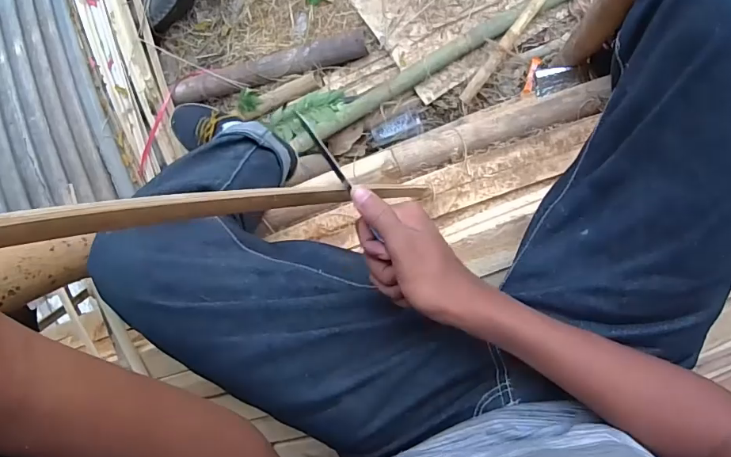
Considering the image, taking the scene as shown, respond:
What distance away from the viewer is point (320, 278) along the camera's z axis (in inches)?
17.57

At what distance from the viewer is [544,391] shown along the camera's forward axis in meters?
0.368

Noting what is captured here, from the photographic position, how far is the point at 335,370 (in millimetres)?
420

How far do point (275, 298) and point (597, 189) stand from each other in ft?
0.958

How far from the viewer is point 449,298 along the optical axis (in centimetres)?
34.0

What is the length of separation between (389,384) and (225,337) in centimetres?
15.1

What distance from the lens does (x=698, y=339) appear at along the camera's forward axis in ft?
1.205

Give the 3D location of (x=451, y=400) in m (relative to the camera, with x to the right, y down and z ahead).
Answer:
(0.077, 0.152, 0.410)

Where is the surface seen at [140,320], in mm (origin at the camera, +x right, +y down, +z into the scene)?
(-196, 78, 386)

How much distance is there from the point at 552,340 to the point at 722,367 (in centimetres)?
41.2

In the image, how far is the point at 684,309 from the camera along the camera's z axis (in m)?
0.334

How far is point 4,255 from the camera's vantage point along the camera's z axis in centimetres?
39.2

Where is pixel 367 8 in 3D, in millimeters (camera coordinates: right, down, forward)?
(7, -602, 1235)

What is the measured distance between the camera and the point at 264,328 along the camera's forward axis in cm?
40.9

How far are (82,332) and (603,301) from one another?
0.743 m

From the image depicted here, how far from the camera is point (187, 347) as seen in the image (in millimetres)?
398
